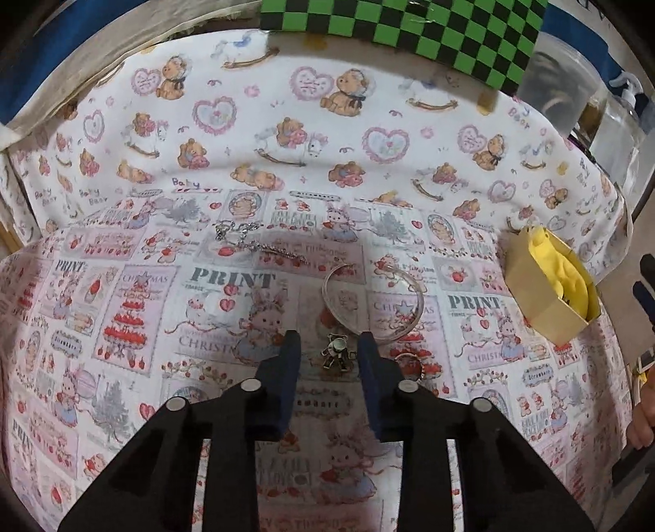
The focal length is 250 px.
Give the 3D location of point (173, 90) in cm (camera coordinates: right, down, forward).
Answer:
(-11.3, -13.5, 12.4)

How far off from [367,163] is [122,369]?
22.1 centimetres

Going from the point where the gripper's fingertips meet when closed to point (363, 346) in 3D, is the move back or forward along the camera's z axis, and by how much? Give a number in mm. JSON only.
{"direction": "back", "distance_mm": 27}

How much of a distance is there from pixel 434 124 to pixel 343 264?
5.05 inches

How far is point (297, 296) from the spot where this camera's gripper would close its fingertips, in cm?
3.1

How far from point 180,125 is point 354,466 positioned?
25.0 centimetres

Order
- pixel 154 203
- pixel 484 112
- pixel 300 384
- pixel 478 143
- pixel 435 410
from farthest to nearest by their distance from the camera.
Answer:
pixel 154 203
pixel 478 143
pixel 484 112
pixel 300 384
pixel 435 410

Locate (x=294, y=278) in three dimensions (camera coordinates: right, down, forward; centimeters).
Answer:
(-2.0, 0.3, 15.3)

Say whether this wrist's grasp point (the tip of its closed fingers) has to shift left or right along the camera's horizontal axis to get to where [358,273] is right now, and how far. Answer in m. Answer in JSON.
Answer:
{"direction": "right", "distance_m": 0.022}

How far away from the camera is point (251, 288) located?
14.3cm

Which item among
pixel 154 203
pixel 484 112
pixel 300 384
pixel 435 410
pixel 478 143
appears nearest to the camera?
pixel 435 410

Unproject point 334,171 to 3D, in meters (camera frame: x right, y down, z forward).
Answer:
(0.007, -0.082, 0.193)

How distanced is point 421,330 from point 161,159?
0.246m

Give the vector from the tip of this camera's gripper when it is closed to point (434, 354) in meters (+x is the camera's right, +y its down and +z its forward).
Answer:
(0.067, 0.015, 0.007)

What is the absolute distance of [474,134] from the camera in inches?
6.06

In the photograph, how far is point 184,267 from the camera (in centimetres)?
14.5

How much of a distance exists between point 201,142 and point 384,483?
0.832 feet

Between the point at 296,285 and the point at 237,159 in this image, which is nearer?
the point at 296,285

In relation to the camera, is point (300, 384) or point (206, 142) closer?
point (300, 384)

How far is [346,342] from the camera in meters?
0.132

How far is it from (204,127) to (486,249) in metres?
0.270

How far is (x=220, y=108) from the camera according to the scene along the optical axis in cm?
14.3

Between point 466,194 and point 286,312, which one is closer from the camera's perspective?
point 286,312

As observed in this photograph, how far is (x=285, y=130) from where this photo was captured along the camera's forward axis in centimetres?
16.1

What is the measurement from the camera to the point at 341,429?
10.5 centimetres

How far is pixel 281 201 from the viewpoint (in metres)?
0.198

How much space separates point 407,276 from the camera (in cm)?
17.2
